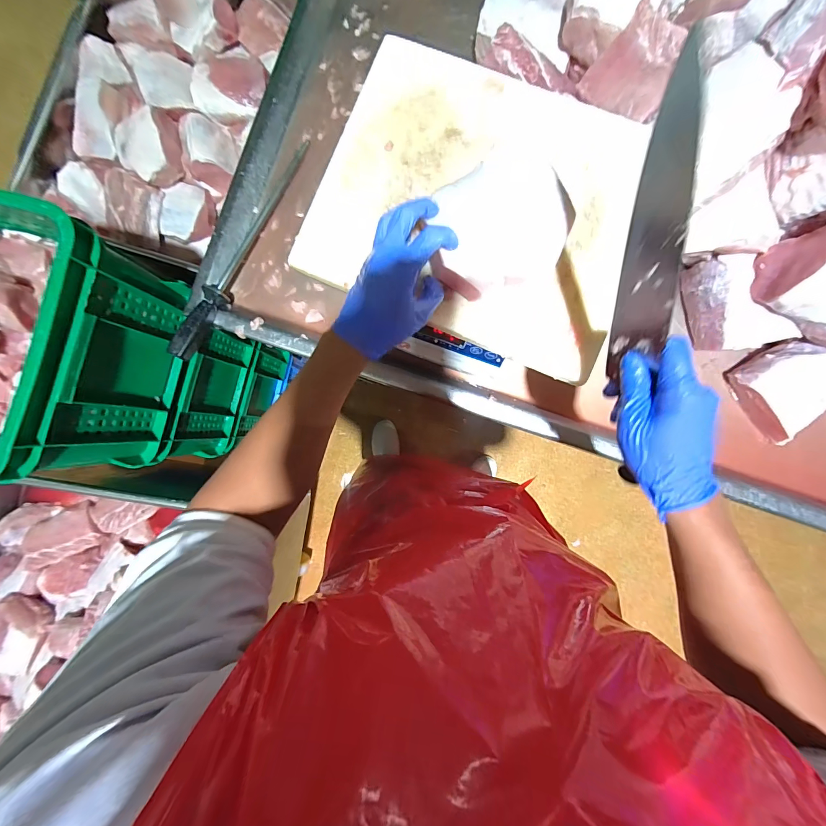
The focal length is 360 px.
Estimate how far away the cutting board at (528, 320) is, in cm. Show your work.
Edge pixels: (334, 147), (621, 268)
Actual size: about 36.2 cm
Apparent size = sqrt((621 - 334)^2 + (268 - 147)^2) = 311 px
Depth = focal length * actual size / apparent size = 360 * 36.2 / 311 = 41.9 cm
